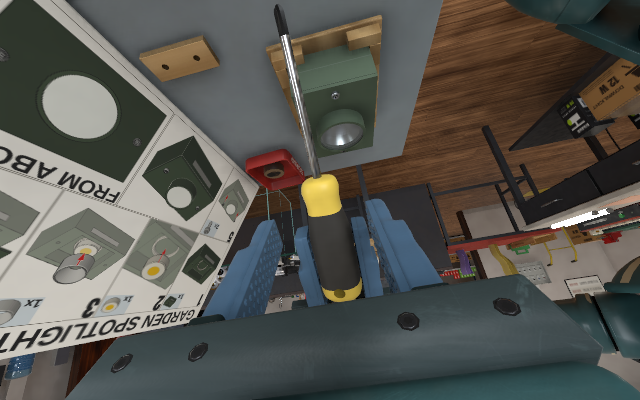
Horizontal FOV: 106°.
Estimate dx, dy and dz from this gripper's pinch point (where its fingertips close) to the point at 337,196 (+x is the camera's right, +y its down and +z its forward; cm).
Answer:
(1.1, -1.7, 1.6)

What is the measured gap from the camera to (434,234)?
268.6 cm

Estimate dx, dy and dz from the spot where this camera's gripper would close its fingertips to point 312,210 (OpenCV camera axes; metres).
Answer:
(-0.007, -0.008, 0.016)

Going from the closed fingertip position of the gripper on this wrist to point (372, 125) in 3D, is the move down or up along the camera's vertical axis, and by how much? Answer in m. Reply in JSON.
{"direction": "up", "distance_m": 0.112}

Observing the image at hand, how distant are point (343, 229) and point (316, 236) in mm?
20

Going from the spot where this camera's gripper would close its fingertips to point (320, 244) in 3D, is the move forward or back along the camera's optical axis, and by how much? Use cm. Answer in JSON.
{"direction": "forward", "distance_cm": 2.1}

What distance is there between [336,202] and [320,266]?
0.051m

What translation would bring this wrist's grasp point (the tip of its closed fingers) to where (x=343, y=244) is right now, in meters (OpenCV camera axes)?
(0.015, 0.017, 0.019)

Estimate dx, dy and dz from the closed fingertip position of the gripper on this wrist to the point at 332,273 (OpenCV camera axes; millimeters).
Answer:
(8, 39, 27)

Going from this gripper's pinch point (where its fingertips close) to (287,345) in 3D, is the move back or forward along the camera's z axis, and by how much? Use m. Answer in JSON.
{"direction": "back", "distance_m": 0.097}

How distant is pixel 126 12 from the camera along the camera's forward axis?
21.3cm

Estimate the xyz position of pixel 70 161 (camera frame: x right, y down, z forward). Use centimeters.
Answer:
(-23.5, -3.6, 22.9)

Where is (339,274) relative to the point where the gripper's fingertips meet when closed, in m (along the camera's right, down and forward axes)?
(0.013, 0.040, 0.027)

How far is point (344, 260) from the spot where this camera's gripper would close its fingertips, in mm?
40

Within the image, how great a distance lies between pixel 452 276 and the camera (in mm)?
6846

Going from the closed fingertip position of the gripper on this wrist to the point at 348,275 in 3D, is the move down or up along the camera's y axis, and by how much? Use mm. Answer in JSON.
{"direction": "down", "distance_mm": 41}

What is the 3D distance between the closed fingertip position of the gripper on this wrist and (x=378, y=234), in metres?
0.049

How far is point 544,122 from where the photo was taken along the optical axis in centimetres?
150.8

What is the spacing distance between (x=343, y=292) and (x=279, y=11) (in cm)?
19.2

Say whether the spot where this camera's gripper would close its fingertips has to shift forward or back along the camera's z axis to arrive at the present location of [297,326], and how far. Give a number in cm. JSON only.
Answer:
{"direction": "back", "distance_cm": 9.3}
